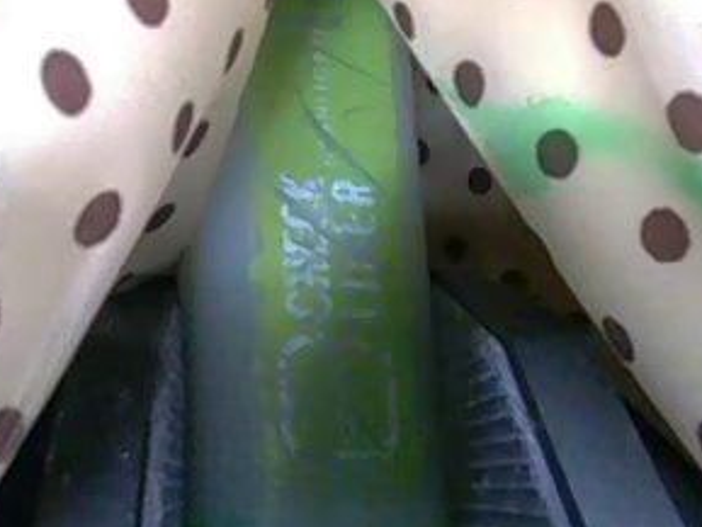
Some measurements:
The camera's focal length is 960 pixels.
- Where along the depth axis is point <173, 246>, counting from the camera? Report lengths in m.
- Approx. 0.081 metres.
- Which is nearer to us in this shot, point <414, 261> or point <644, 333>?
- Point <644, 333>.
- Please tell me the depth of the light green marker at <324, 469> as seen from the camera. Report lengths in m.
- Approx. 0.081 metres.
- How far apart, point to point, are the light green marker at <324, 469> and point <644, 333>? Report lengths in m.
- Approx. 0.029 metres.
